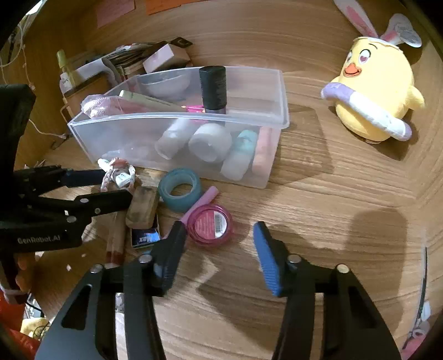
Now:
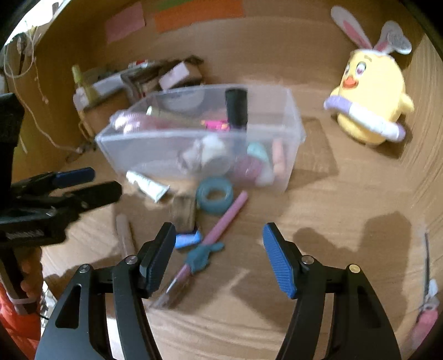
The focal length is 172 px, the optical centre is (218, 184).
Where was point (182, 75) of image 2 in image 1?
[167, 57]
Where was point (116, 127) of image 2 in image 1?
[85, 112]
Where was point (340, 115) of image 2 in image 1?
[340, 105]
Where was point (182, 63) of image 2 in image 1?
[167, 45]
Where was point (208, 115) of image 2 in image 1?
[192, 100]
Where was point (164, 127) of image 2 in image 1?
[133, 110]
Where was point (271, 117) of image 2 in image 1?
[259, 102]
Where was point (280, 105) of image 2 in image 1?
[270, 89]
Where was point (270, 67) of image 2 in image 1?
[263, 51]
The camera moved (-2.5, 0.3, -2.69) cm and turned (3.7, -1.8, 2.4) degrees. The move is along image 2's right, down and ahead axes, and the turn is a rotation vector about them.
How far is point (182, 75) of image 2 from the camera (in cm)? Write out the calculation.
In image 1: (167, 57)
Lens distortion: too large to triangulate
Depth ≈ 28.8 cm
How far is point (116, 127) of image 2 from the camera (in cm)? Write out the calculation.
In image 1: (85, 112)
Lens distortion: too large to triangulate
Depth ≈ 17.7 cm
